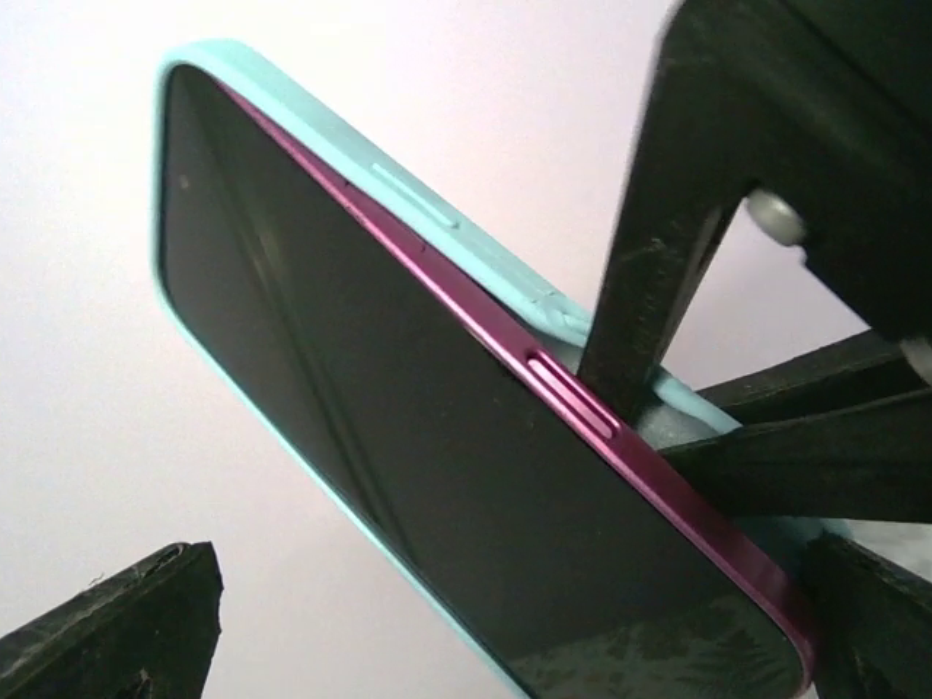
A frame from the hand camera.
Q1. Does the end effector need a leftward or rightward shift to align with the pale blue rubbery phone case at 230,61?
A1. Left

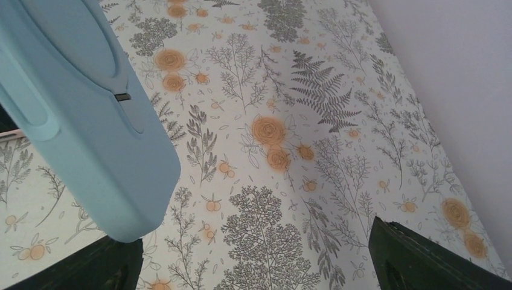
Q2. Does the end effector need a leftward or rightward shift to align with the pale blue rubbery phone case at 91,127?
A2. Left

